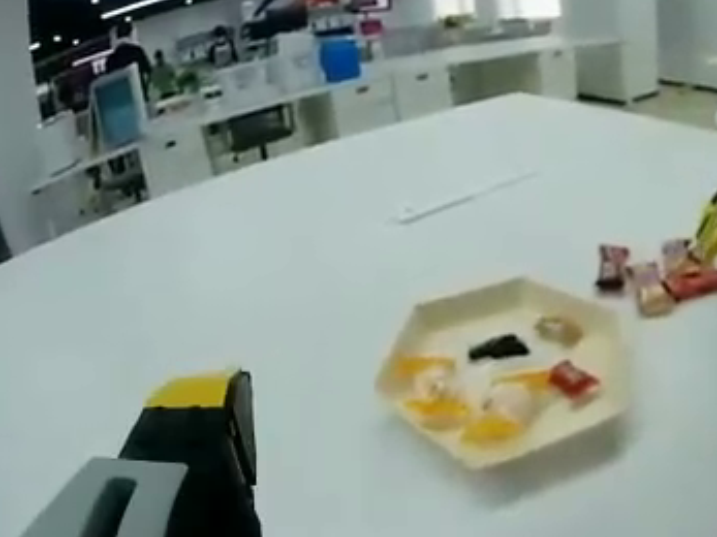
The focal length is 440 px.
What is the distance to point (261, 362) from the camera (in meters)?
0.466

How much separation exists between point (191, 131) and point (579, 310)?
7.621 feet

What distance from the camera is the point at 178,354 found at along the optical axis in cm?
50.8

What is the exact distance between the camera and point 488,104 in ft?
4.157

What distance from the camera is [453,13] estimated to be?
526.0 centimetres

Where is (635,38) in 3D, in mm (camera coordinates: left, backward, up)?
(-2683, -3278, 2316)

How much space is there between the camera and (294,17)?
227.07 inches

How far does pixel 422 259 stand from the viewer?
0.573 meters

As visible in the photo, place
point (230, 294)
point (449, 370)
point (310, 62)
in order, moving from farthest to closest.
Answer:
point (310, 62) > point (230, 294) > point (449, 370)

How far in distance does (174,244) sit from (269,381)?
0.472 m

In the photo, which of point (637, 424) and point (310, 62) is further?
point (310, 62)

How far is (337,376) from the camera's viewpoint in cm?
42.4

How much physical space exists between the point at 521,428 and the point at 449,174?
0.600 meters

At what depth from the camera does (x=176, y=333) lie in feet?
1.790

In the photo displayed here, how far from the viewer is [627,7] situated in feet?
10.170

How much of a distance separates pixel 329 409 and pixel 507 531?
0.625 feet

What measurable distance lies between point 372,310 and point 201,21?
24.285 feet

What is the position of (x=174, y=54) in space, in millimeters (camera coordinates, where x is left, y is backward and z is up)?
(3335, -6230, 3215)

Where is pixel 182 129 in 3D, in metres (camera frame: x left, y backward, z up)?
(1.020, -2.208, 0.692)

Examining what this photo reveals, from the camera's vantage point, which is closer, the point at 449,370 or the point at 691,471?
the point at 691,471

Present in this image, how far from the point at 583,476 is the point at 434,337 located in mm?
200

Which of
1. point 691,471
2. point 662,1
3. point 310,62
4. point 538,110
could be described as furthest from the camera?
point 662,1

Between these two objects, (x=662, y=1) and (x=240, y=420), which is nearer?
(x=240, y=420)
